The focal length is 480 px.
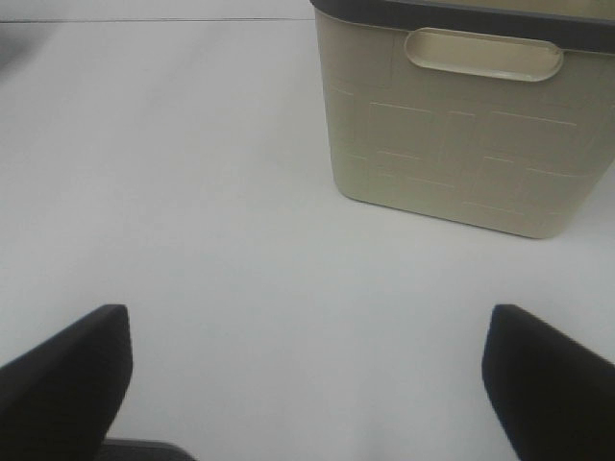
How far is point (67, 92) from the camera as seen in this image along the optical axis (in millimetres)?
615

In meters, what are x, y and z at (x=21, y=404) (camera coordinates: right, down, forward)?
(-0.045, 0.030, 0.077)

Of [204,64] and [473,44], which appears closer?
[473,44]

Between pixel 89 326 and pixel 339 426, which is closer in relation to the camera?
pixel 89 326

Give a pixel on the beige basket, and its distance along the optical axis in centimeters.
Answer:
(452, 144), 36.5 centimeters

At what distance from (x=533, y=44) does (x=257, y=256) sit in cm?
27.1

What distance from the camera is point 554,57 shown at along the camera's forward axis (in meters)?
0.285

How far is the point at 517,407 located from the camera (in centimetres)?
10.6

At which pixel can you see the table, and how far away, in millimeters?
[192, 172], 509 millimeters

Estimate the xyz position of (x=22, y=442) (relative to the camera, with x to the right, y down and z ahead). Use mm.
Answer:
(-45, 36, 77)

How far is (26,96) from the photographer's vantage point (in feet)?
2.012

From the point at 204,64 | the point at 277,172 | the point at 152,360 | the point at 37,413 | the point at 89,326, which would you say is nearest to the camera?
the point at 37,413

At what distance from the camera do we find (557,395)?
9.1 centimetres

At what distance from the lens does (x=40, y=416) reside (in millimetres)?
82

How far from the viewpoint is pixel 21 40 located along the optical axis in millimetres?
707

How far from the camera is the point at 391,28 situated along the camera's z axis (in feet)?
0.988

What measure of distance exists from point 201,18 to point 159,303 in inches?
19.24

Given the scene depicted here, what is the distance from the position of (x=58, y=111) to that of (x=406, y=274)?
46.0 centimetres

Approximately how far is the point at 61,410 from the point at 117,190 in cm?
43.9
